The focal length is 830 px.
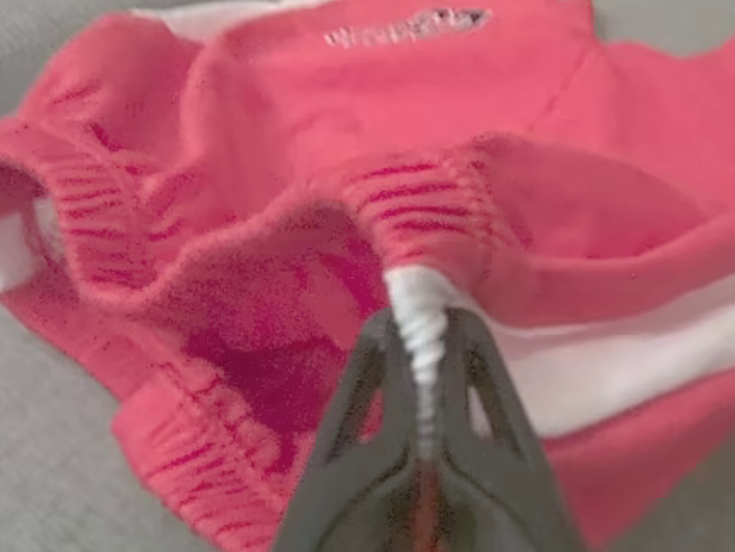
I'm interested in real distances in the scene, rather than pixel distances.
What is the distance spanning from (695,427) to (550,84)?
0.161 m

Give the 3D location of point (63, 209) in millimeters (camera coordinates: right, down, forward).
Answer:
(-62, -14, 174)

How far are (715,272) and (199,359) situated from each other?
105 millimetres

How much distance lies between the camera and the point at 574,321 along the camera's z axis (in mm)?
145

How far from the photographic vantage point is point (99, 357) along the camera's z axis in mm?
197

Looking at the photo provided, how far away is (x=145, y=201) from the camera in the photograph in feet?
0.595

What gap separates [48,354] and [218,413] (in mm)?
73

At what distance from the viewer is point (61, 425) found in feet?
0.627

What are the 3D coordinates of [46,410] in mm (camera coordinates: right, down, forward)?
(-73, 31, 195)

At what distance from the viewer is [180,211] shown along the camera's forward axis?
0.612 feet

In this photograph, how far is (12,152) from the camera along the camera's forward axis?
0.181 metres

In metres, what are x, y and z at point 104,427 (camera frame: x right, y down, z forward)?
(-0.058, 0.034, 0.190)

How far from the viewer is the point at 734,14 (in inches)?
14.57

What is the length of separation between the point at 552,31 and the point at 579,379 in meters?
0.193

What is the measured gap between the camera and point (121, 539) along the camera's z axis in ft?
0.548

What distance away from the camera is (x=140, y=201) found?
18.0 cm
